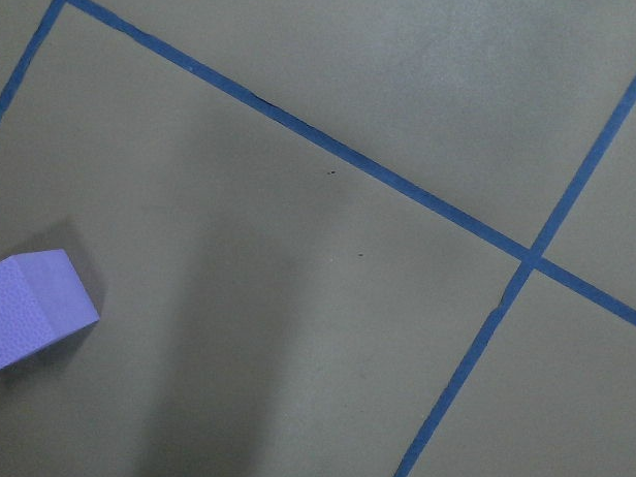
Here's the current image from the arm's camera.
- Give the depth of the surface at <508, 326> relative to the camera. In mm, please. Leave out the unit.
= 352
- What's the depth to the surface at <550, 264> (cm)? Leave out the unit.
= 34.9
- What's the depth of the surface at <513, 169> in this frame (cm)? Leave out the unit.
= 34.7
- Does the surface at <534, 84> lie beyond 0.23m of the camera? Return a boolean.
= True
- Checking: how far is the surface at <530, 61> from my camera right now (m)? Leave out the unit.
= 0.343
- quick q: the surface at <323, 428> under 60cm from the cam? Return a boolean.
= True
